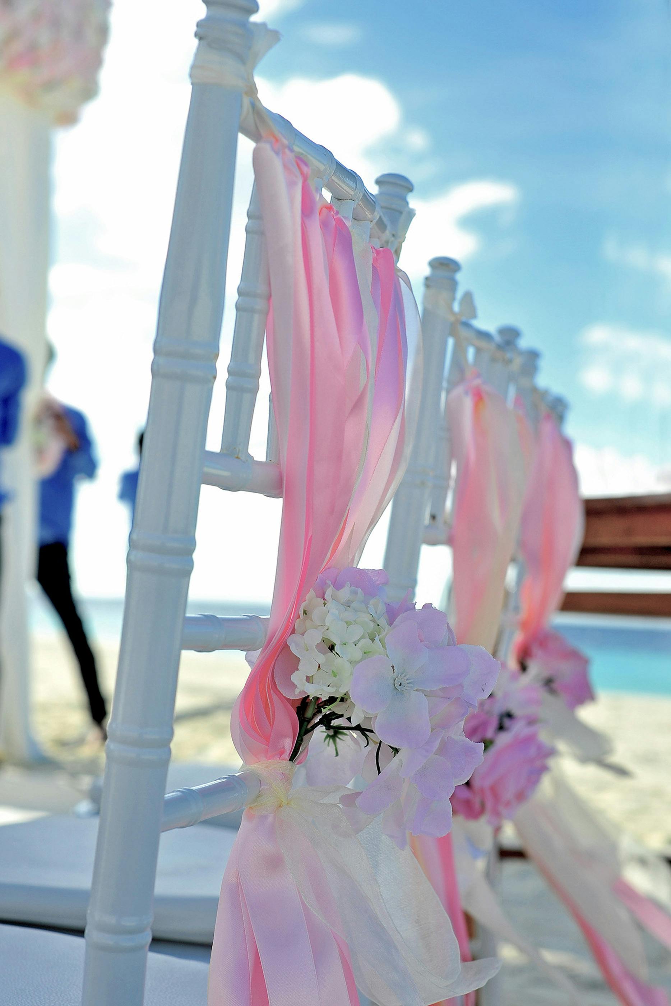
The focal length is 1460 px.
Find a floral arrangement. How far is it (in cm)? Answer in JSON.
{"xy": [384, 702], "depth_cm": 95.6}
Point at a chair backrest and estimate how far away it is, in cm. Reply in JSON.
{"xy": [436, 424], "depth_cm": 136.9}
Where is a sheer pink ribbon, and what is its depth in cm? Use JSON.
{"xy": [483, 506], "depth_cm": 146.3}
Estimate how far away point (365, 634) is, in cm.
98.4
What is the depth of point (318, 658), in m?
0.976
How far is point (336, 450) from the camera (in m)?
1.020
